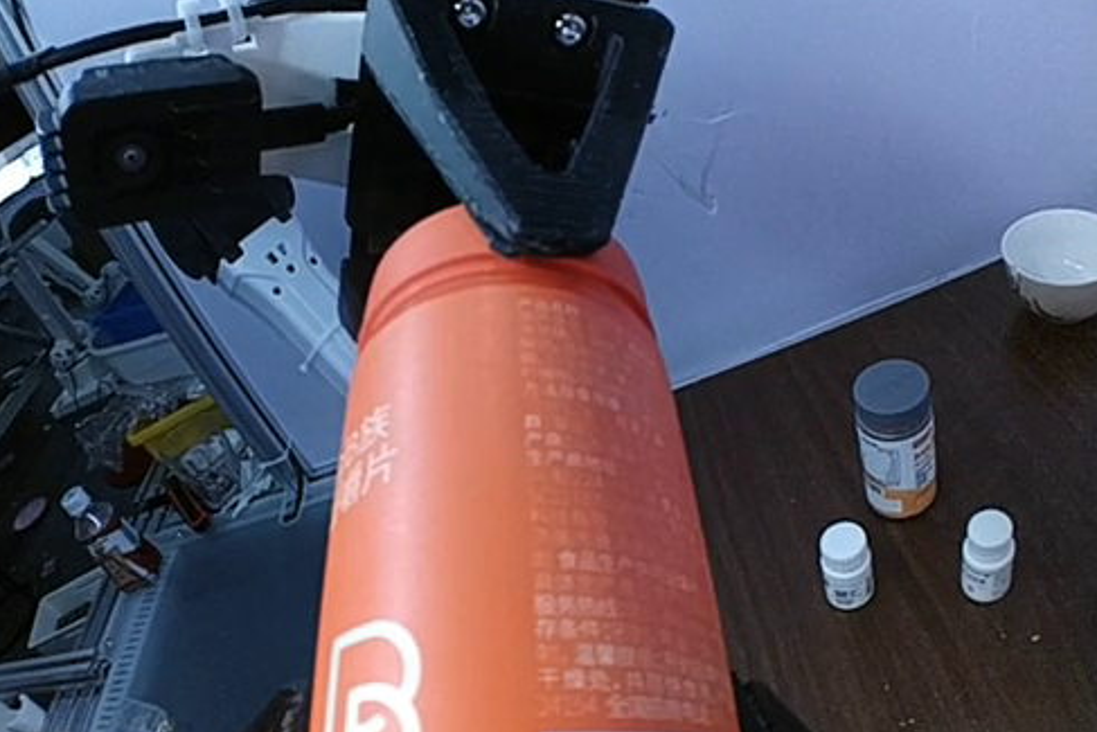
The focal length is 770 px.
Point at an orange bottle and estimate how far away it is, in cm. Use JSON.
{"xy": [525, 692], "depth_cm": 6.4}
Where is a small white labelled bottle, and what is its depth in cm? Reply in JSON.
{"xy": [990, 548], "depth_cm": 37.2}
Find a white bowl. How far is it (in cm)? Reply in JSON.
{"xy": [1066, 255], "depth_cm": 55.3}
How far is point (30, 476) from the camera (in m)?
3.011
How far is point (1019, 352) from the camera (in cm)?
54.4
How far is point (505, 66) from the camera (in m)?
0.150
